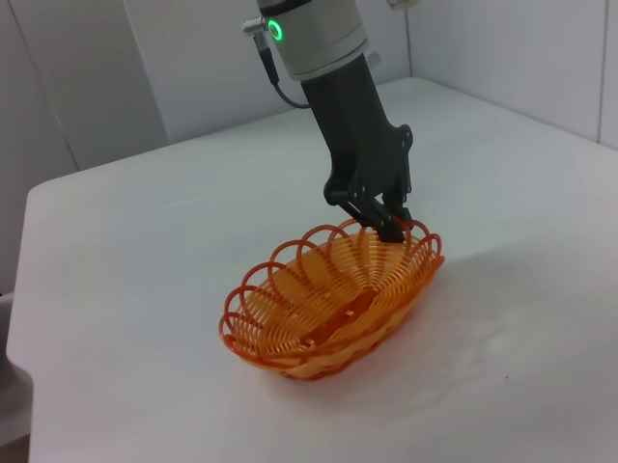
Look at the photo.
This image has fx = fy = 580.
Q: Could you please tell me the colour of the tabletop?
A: White
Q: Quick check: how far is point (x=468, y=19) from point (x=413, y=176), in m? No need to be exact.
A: 0.26
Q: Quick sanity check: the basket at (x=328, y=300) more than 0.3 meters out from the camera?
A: Yes.
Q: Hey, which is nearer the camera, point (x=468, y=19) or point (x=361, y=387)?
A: point (x=361, y=387)
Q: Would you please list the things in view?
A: A robot arm with a black gripper and a green light, an orange woven basket, a white table and pale panels behind it are in view.
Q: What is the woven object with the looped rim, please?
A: A basket
